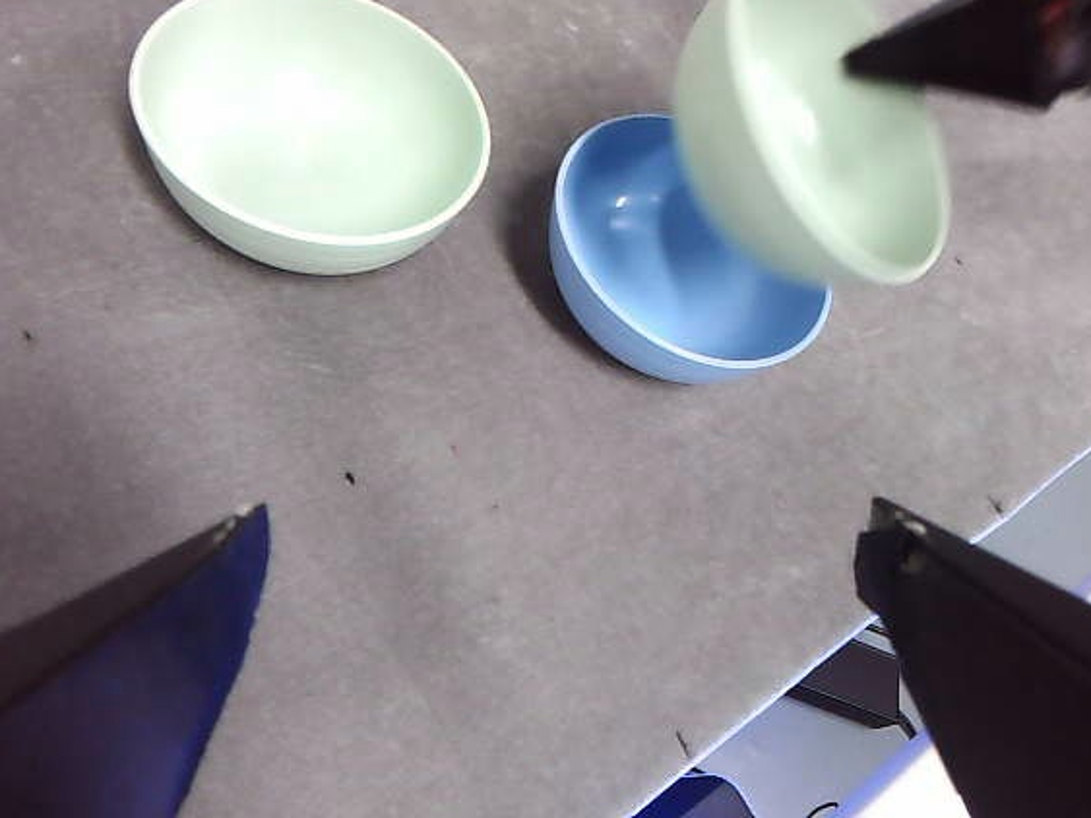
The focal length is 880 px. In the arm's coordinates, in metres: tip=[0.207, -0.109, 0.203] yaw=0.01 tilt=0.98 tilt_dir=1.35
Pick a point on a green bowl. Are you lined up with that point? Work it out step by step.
Green bowl: at (814, 163)
Going straight down, the gripper lands at: (375, 753)
Offset right in the image ≈ 0.157 m
Offset up in the image ≈ 0.244 m
Image right, in the arm's axes = (cos(yaw), sin(yaw)) = (cos(0.01), sin(0.01)) = (1.000, 0.010)
Image up, in the arm's axes = (-sin(yaw), cos(yaw)) = (-0.010, 1.000)
Move = offset right × image right + offset up × image up = 0.157 × (1.000, 0.010) + 0.244 × (-0.010, 1.000) = (0.155, 0.246) m
New position = tip + move = (0.207, -0.109) + (0.155, 0.246) = (0.362, 0.137) m
Distance to move = √(0.155² + 0.246²) = 0.291 m
Lined up (within 0.02 m)? 0.291 ≥ 0.02, so no
